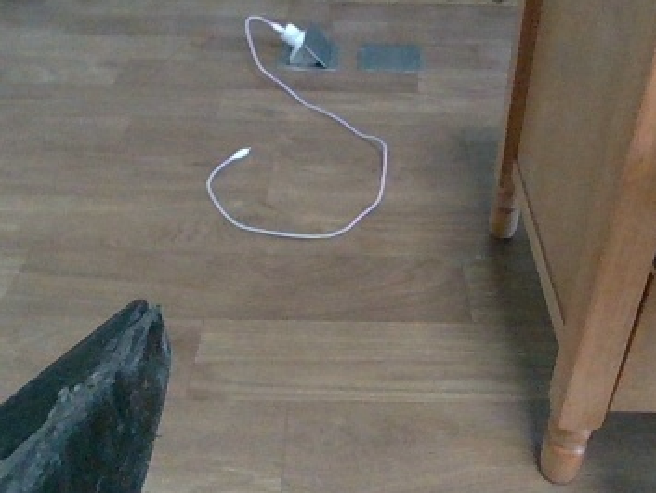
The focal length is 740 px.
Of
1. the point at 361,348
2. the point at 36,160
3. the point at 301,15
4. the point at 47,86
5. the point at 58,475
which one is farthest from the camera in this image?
the point at 301,15

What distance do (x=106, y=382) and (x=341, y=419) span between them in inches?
27.00

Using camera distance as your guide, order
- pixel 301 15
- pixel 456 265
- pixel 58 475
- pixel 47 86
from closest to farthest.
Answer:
pixel 58 475
pixel 456 265
pixel 47 86
pixel 301 15

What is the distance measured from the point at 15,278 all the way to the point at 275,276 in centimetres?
31.8

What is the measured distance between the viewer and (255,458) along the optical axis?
720 mm

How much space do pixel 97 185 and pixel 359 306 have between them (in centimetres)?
45.9

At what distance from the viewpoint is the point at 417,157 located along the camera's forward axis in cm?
114.3

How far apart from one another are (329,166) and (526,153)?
0.379 metres

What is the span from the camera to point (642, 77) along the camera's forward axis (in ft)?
1.359

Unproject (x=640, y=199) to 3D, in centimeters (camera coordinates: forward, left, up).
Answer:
(46.1, -20.0, 2.9)

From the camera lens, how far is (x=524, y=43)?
0.782m

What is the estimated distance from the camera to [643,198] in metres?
0.459

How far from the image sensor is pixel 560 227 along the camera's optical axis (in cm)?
65.7

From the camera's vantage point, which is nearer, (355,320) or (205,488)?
(205,488)

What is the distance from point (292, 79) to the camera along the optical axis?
4.546 feet

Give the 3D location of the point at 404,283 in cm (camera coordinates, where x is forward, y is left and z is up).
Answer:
(91.0, -9.4, -4.4)

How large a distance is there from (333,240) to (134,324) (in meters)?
0.887

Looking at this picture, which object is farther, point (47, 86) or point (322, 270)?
point (47, 86)

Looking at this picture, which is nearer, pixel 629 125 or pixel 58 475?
pixel 58 475

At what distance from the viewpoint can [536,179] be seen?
0.770 metres

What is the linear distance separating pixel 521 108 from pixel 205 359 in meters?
0.454

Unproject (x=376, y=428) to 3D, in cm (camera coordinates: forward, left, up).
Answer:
(74.0, -4.8, -17.7)

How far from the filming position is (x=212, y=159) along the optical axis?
114.9cm
